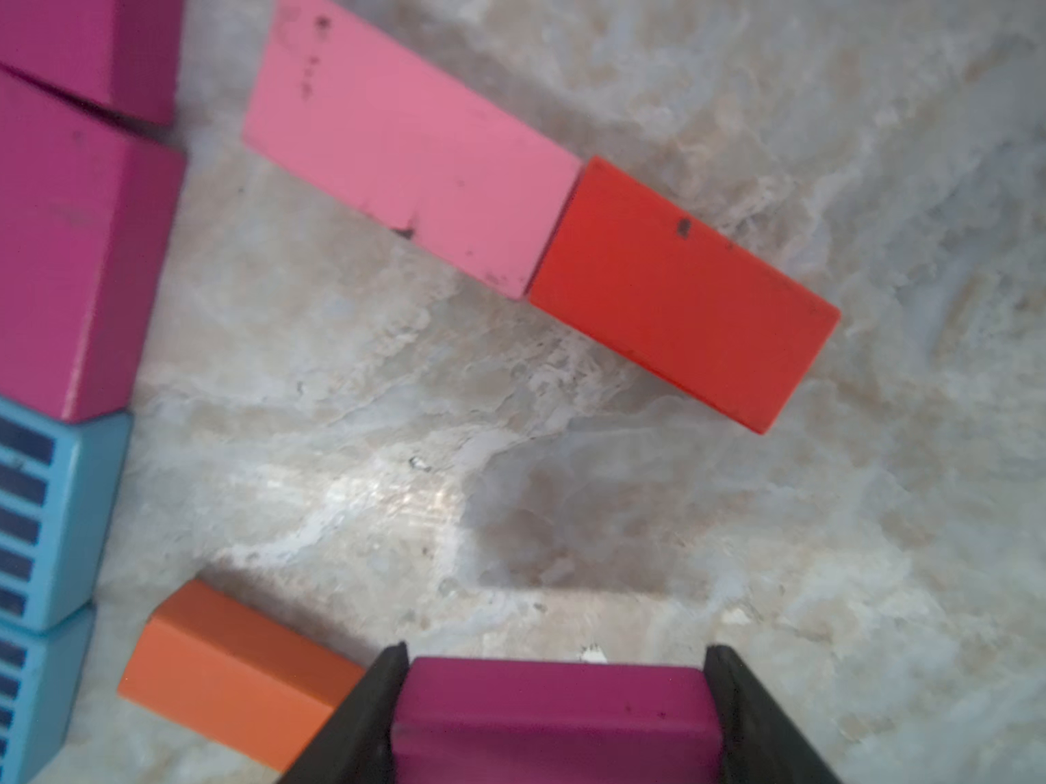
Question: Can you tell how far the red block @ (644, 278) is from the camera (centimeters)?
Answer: From the viewpoint of this photo, the red block @ (644, 278) is 9.7 cm away.

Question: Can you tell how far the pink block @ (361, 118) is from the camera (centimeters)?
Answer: The image puts the pink block @ (361, 118) at a depth of 9.1 cm.

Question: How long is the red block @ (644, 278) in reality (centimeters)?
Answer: The estimated length of the red block @ (644, 278) is 6.2 cm.

